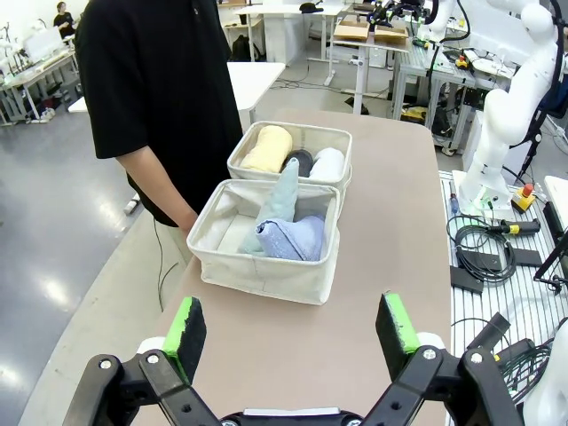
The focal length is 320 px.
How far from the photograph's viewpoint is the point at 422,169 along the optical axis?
0.931 metres

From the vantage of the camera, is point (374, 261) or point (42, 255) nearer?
point (374, 261)

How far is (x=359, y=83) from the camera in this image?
203.7cm

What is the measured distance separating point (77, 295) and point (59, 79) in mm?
4368

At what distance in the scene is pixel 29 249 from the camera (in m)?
1.928

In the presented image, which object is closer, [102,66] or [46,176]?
[102,66]

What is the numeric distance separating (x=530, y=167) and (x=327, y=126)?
7.678 ft

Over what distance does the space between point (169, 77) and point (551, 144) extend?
370.9 cm

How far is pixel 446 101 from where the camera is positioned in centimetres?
229.2

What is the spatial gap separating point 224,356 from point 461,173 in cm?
106.7

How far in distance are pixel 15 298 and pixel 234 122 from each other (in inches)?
81.25

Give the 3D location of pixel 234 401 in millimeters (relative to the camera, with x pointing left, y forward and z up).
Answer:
(85, 503, -329)

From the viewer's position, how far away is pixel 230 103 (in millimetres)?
815

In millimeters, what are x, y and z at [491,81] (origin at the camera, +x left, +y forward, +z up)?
(-1461, 1776, 948)

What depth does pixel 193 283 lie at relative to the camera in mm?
679

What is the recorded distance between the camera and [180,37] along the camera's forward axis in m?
0.590

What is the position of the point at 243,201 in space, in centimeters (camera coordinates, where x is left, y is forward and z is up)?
(9.3, 76.3, 3.5)

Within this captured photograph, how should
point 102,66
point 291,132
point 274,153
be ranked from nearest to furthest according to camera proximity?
point 102,66
point 274,153
point 291,132

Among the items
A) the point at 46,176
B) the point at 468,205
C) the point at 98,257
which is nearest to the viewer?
the point at 468,205

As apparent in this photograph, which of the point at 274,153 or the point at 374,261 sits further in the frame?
the point at 274,153

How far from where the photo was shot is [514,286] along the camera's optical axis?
774mm

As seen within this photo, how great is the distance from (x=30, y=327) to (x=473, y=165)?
245.3 centimetres

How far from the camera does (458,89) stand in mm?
2147
